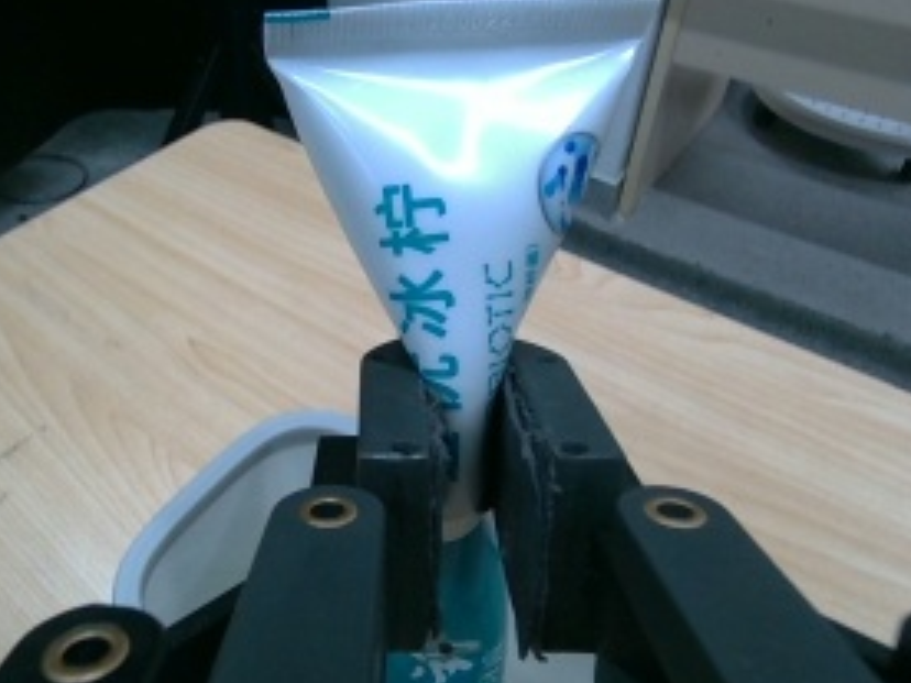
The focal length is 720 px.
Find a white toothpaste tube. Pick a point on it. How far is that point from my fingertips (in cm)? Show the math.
Where the fingertips would meet: at (451, 394), depth ≈ 11.2 cm
White toothpaste tube: at (457, 97), depth ≈ 8.0 cm
Ahead = object depth - fingertip depth = 8.0 - 11.2 = -3.2 cm
Right of the fingertips ≈ -0.2 cm
Down from the fingertips ≈ -3.5 cm
Total distance = √(ahead² + right² + down²) = √((-3.2)² + (-0.2)² + (-3.5)²) = 4.7 cm
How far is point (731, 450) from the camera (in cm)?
32.2
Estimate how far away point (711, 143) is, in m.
1.707
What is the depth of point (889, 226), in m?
1.473
